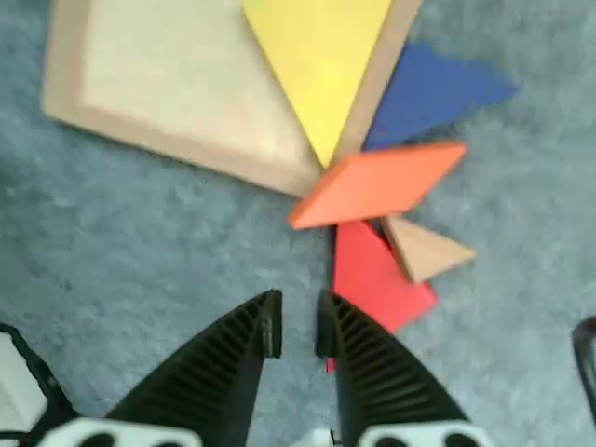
What's the range from the camera to the orange parallelogram seen at (376, 182)?
A) 162 mm B) 28 mm C) 90 mm D) 50 mm
A) 162 mm
Could you estimate how much farther the surface at (240, 297) is from the camera than the surface at (366, 378)?
A) 114 mm B) 180 mm C) 72 mm
A) 114 mm
Give the 3D distance separating the surface at (366, 378) and the orange parallelogram seen at (376, 182).
A) 134 mm B) 88 mm
B) 88 mm
Say the depth of the surface at (81, 286).
A) 122 mm B) 202 mm
B) 202 mm
Taking 100 mm as the threshold, is the surface at (571, 285) beyond it from the camera?
A) Yes B) No
A) Yes
The surface at (309, 424) is how far from the camera?
A) 493 mm B) 166 mm C) 343 mm D) 239 mm
D) 239 mm
Say how far the surface at (306, 249) is from the surface at (486, 345).
A) 61 mm B) 185 mm C) 35 mm D) 106 mm
D) 106 mm
Camera-to-surface at (306, 249) range?
A) 192 mm B) 384 mm
A) 192 mm
